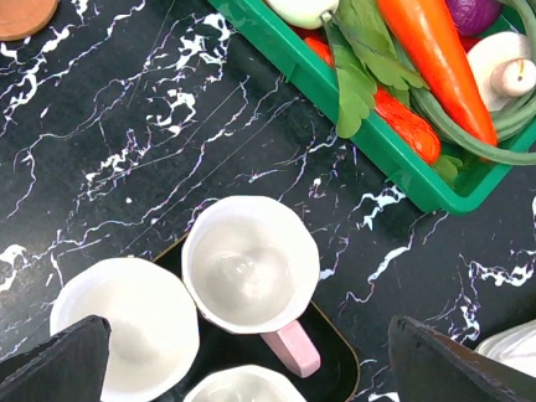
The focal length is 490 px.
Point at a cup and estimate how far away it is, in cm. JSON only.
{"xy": [248, 251], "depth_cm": 32.5}
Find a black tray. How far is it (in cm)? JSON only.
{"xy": [331, 386], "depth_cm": 39.6}
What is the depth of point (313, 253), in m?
0.296
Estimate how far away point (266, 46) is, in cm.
41.8
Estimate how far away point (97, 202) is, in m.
0.397
